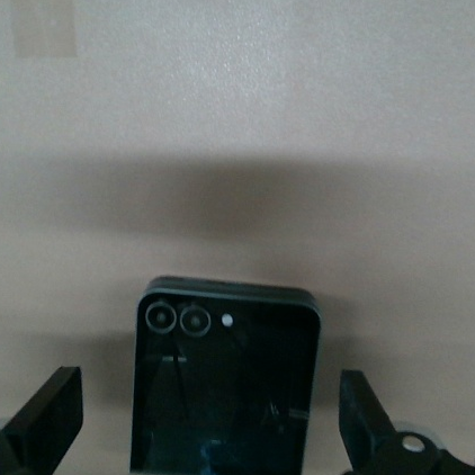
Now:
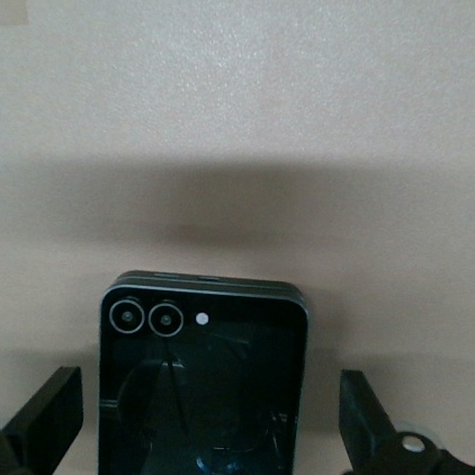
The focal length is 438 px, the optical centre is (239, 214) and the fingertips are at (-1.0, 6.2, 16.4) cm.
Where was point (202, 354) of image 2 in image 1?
[226, 351]
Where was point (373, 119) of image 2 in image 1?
[384, 121]
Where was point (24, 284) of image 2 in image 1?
[52, 273]
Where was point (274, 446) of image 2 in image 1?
[287, 440]
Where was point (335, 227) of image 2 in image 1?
[346, 222]
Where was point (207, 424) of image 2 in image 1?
[226, 418]
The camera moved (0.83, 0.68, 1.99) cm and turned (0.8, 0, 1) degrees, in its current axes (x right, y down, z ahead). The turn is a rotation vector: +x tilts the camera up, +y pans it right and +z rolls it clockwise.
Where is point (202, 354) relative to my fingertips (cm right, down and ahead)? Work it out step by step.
In image 1: (226, 351)
Lens distortion: small
Corrected for the turn = (226, 351) rotated by (-0.8, 0, -1) degrees = (228, 358)
Disparity in x = 228 - 202 = 26 px
Pixels from centre = 228 - 239 = -11 px
Depth = (focal length * move right - pixels from centre * move ahead) / disparity = (438 * 0.83 - (-11) * 1.99) / 26 = (363.54 - (-21.89)) / 26 = 385.43 / 26 = 14.8 cm
Right of the camera = (x - centre x) * depth / focal length = (202 - 239) * 14.8 / 438 = -1.3 cm
Down from the camera = (y - centre y) * depth / focal length = (354 - 214) * 14.8 / 438 = 4.7 cm
From the fingertips = (right, down, depth) - fingertips = (-1.3, 4.7, 14.8) - (-1.0, 6.2, 16.4) = (-0.3, -1.5, -1.6) cm
Would closing now pinch that exact spot? maybe
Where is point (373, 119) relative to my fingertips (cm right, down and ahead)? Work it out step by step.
In image 1: (384, 121)
Lens distortion: small
Corrected for the turn = (384, 121) rotated by (-0.8, 0, -1) degrees = (382, 125)
Disparity in x = 382 - 373 = 9 px, too small to triangulate
Depth ~ 14.7 cm
Right of the camera = (x - centre x) * depth / focal length = (373 - 239) * 14.7 / 438 = 4.5 cm
Down from the camera = (y - centre y) * depth / focal length = (119 - 214) * 14.7 / 438 = -3.2 cm
From the fingertips = (right, down, depth) - fingertips = (4.5, -3.2, 14.7) - (-1.0, 6.2, 16.4) = (5.5, -9.4, -1.7) cm
Would closing now pinch that exact spot? no
